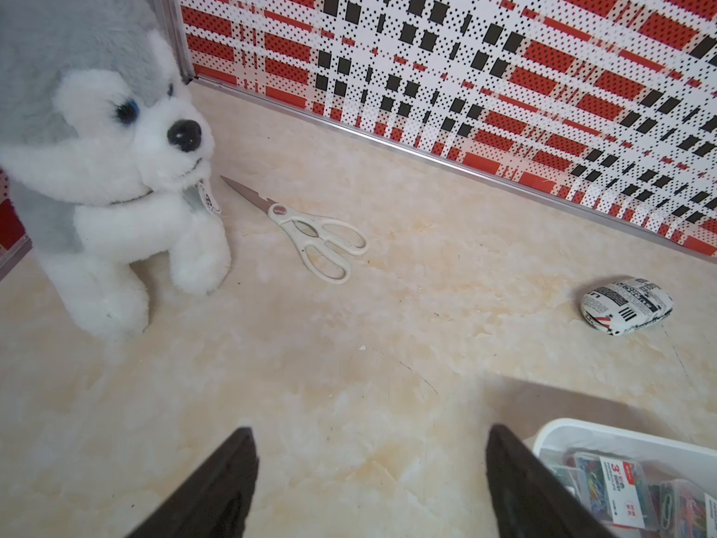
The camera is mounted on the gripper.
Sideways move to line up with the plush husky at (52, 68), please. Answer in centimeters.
left by 14

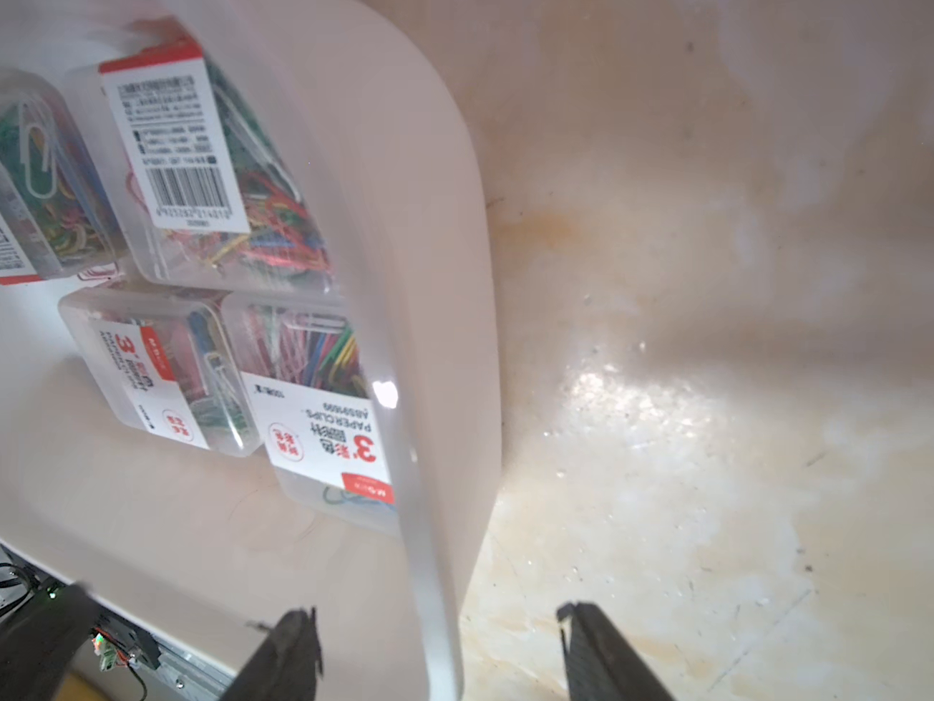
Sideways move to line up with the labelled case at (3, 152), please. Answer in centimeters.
left by 12

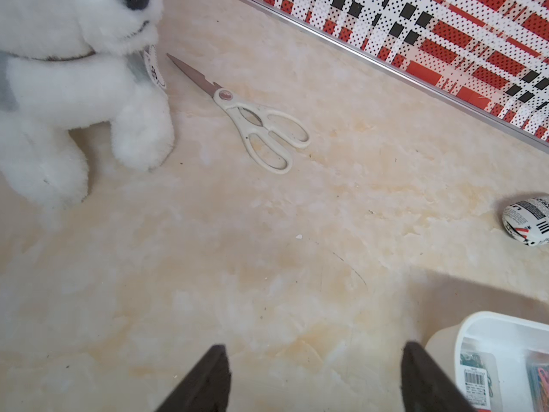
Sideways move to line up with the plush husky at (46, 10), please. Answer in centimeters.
left by 13

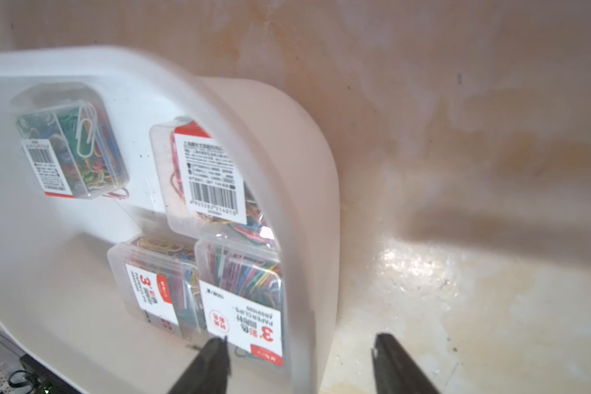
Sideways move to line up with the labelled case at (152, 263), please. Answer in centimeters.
left by 8

